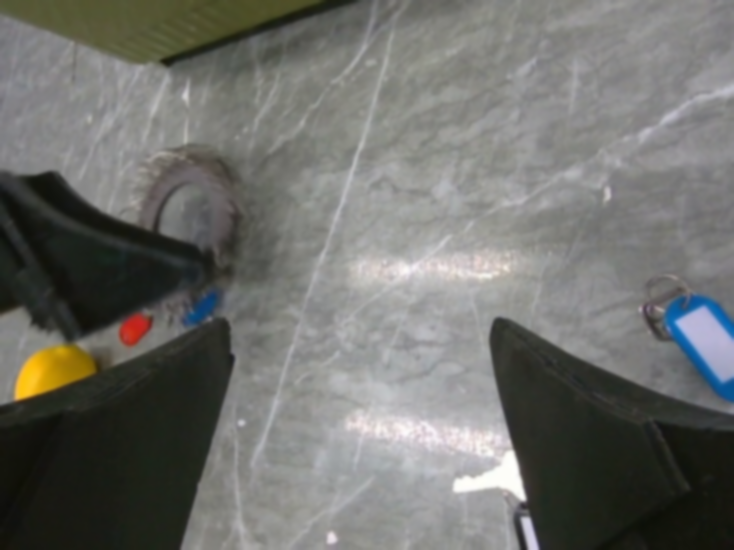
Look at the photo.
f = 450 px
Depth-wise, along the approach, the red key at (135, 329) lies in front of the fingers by 14 cm.
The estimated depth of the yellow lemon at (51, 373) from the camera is 41 cm.
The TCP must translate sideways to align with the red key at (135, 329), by 22 cm left.
